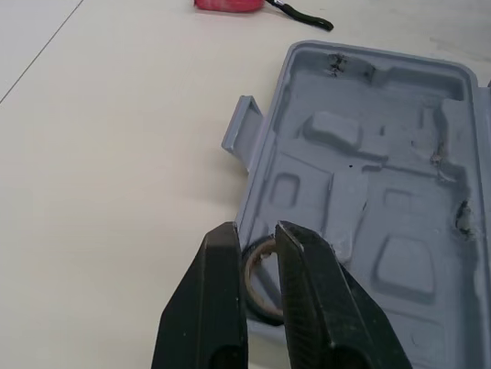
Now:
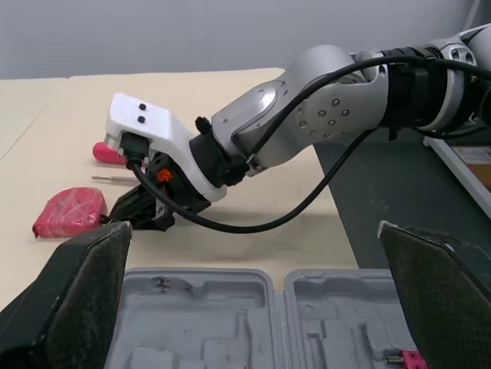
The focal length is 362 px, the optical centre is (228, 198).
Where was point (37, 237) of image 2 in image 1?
[195, 6]
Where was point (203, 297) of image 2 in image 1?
[383, 86]
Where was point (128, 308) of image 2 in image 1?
[297, 83]
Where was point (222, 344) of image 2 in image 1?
[406, 130]
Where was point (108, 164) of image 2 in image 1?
out of view
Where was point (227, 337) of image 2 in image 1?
[412, 125]
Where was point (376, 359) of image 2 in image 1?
out of view
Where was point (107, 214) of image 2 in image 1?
out of view
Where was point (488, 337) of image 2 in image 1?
on the gripper
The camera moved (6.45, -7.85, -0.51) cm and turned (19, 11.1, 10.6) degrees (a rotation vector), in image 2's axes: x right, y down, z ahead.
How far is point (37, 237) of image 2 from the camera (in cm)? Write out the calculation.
In image 1: (195, 6)
Lens distortion: small
With the camera's turn undone = (195, 6) rotated by (-19, -11.1, -10.6) degrees = (107, 151)
Shift in y = 151 − 237 = -86 px
Pixels from centre = 151 − 198 = -47 px
Depth = (focal length × move down − pixels from centre × move ahead) / shift = (362 × (-7.85) − (-47) × (-0.51)) / (-86) = (-2841.7 − 23.97) / (-86) = -2865.67 / (-86) = 33.3 cm
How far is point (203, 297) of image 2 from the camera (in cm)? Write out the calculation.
In image 1: (383, 86)
Lens distortion: small
With the camera's turn undone = (383, 86) rotated by (-19, -11.1, -10.6) degrees = (290, 194)
Shift in y = 194 − 297 = -103 px
Pixels from centre = 194 − 198 = -4 px
Depth = (focal length × move down − pixels from centre × move ahead) / shift = (362 × (-7.85) − (-4) × (-0.51)) / (-103) = (-2841.7 − 2.04) / (-103) = -2843.74 / (-103) = 27.6 cm
